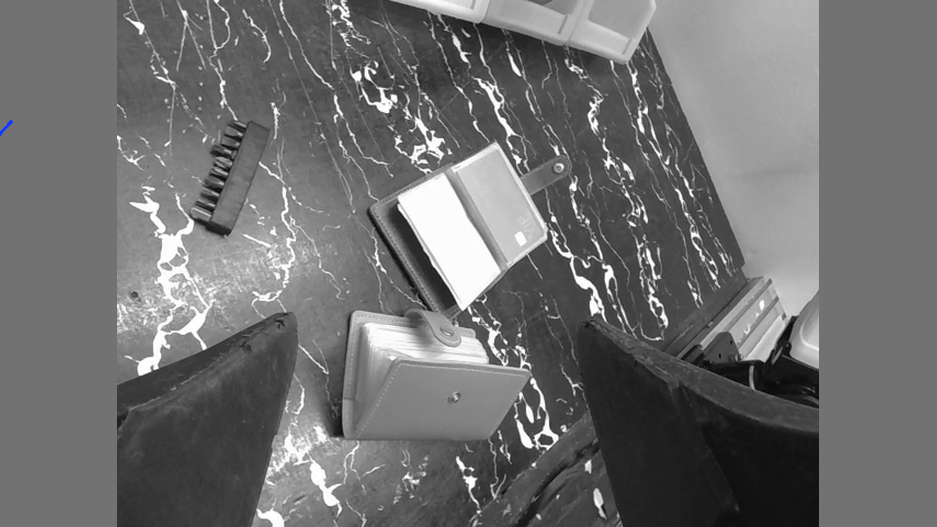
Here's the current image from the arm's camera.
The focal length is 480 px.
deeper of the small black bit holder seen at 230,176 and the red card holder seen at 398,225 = the red card holder
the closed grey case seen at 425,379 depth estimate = 275 mm
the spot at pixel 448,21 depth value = 451 mm
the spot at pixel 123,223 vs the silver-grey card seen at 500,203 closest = the spot at pixel 123,223
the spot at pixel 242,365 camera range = 107 mm
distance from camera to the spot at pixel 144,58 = 274 mm
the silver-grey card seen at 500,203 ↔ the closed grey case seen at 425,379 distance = 180 mm
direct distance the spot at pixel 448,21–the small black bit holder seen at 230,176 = 275 mm
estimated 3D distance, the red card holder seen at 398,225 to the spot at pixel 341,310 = 79 mm
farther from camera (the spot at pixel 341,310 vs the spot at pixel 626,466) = the spot at pixel 341,310
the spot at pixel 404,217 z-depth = 359 mm
